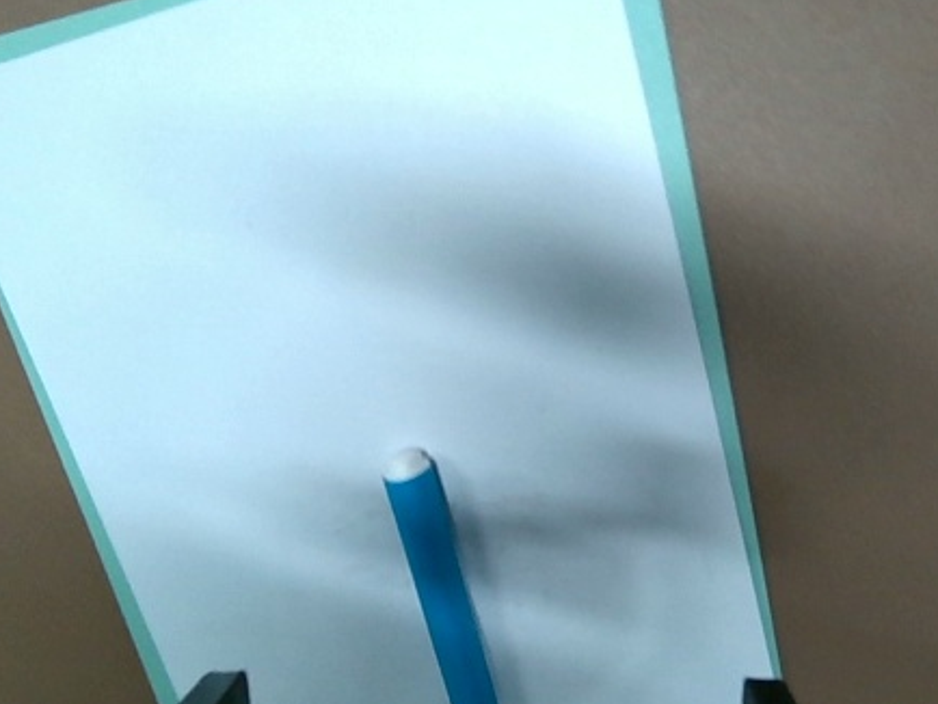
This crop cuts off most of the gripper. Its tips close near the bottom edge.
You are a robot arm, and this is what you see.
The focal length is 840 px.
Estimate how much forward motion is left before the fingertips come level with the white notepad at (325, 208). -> It's 0.102 m.
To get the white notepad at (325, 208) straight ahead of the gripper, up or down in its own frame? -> It's up in the gripper's frame.
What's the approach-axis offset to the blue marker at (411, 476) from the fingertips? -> Around 0.101 m forward.
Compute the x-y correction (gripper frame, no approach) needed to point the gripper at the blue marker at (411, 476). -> You'd move 0.034 m left and 0.023 m up.
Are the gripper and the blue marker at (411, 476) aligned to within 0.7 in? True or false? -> False
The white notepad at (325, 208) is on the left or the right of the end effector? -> left
